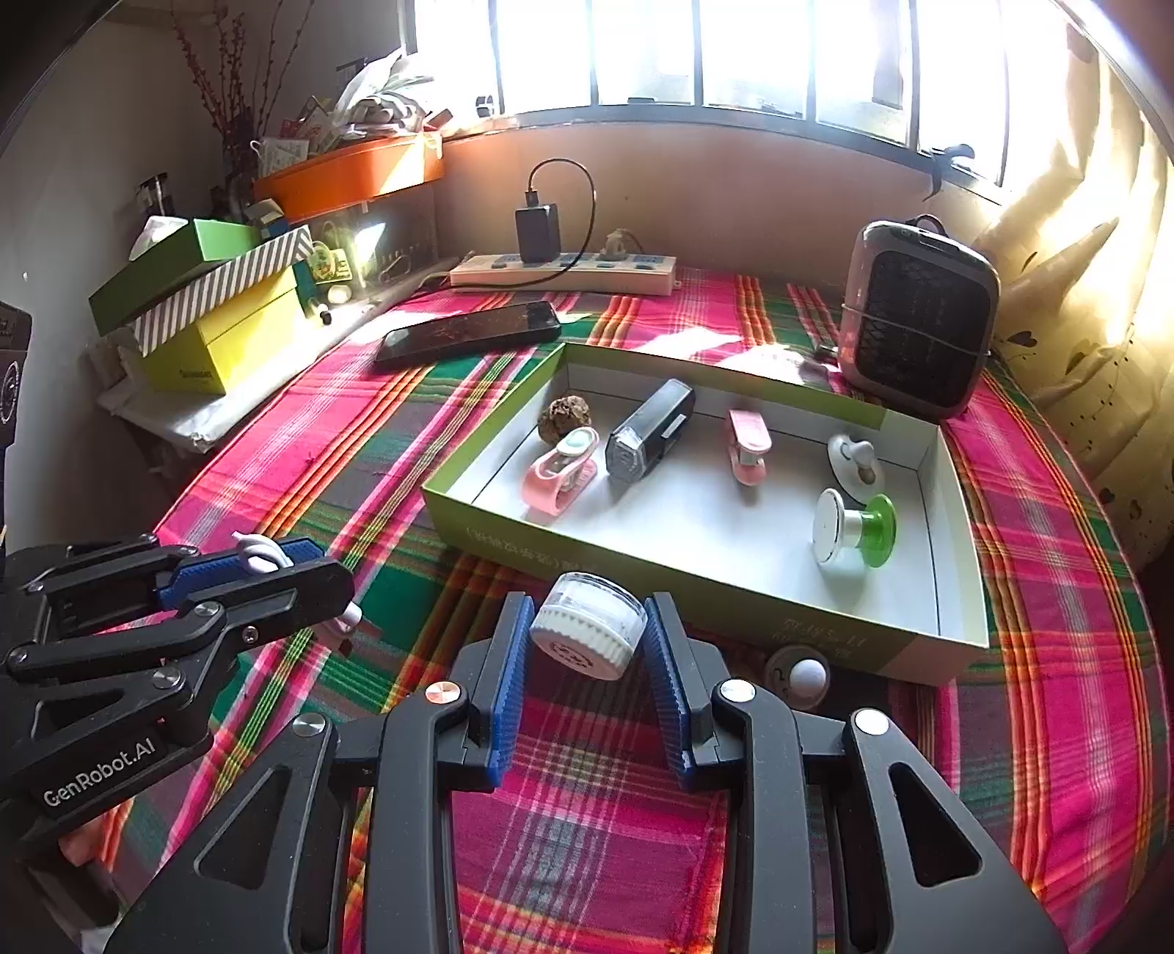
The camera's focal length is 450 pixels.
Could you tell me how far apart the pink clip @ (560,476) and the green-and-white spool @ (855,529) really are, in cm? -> approx. 13.1 cm
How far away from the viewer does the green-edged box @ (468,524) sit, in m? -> approx. 0.179 m
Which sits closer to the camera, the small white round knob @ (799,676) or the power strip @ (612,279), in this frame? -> the small white round knob
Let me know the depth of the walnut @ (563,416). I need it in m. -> approx. 0.227 m
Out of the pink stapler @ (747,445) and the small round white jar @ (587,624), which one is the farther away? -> the pink stapler
